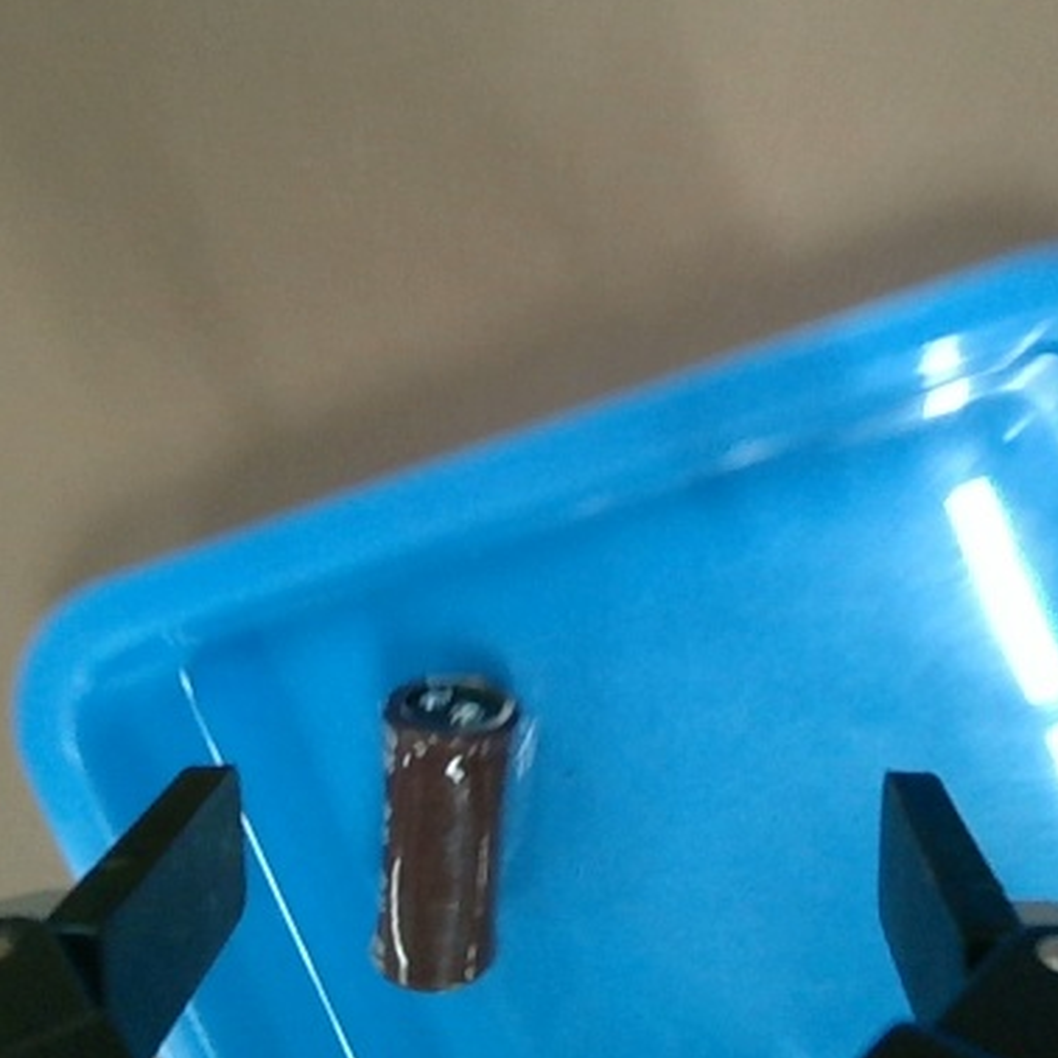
[request] Give me the longest visible dimension of the brown electrolytic capacitor. [centimetres] Just the number.
[reply] 6.7
[request] need width of the brown electrolytic capacitor
[centimetres] Just the number.
[reply] 2.5
[request] Could you estimate how far the brown electrolytic capacitor is from the camera, in centimetres? Just the number.
[reply] 22.8
